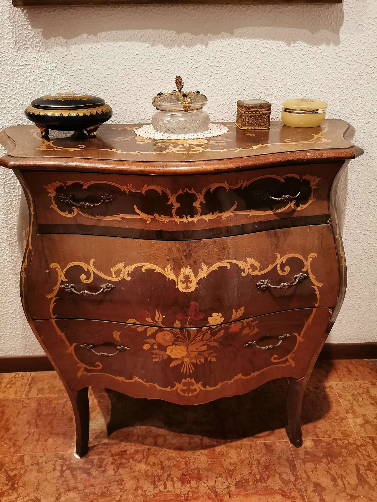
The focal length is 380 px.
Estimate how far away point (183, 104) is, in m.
1.02
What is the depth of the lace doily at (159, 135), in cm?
102.0
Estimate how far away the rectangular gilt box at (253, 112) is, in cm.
104.6
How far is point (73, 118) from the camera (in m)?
0.95
